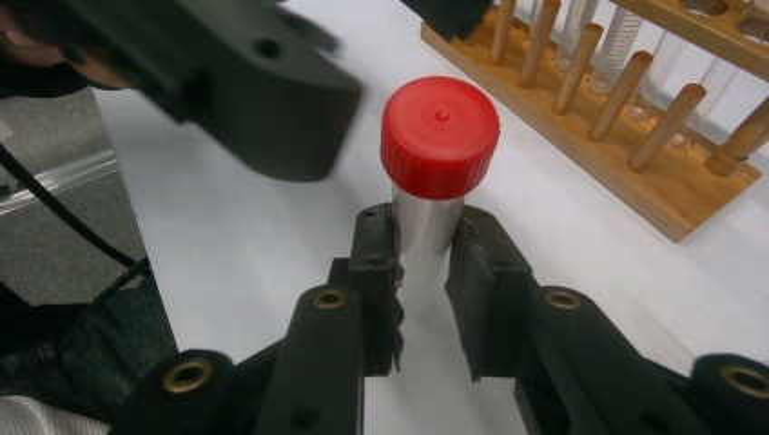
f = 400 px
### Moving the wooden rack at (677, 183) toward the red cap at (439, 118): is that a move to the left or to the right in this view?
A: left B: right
A

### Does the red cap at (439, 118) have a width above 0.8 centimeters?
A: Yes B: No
A

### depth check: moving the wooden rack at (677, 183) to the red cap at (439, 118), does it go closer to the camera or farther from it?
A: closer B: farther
A

